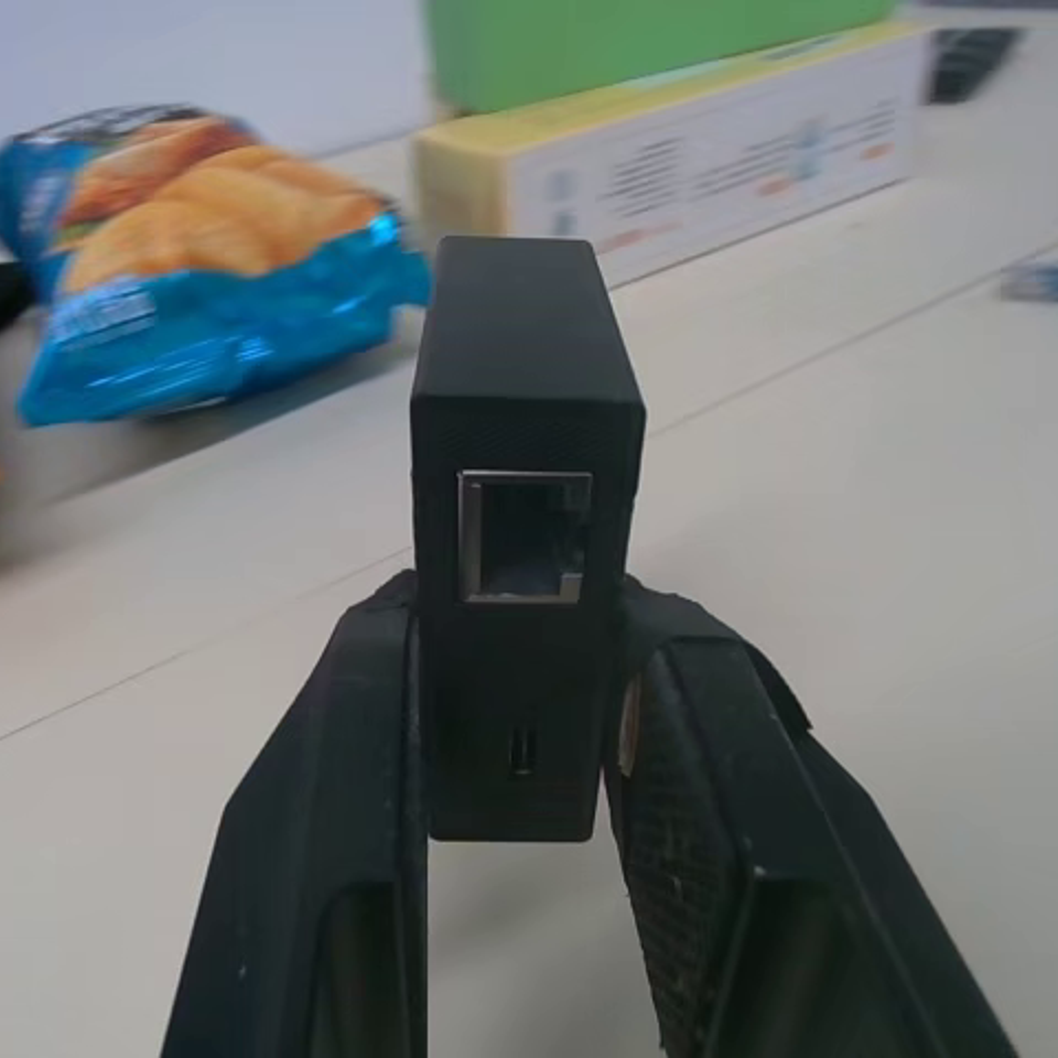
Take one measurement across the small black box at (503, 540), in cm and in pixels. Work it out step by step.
Actual span: about 1.9 cm
Endpoints: (415, 540), (627, 540)
Span in pixels = 627 - 415 = 212 px
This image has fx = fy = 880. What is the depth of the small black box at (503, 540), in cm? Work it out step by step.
Depth = focal length * actual span / span in pixels = 880 * 1.9 / 212 = 7.9 cm
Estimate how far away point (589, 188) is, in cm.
29.5
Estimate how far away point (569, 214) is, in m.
0.297
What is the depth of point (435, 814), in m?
0.094
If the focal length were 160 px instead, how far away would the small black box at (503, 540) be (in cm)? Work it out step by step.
Depth = focal length * actual span / span in pixels = 160 * 1.9 / 212 = 1.4 cm
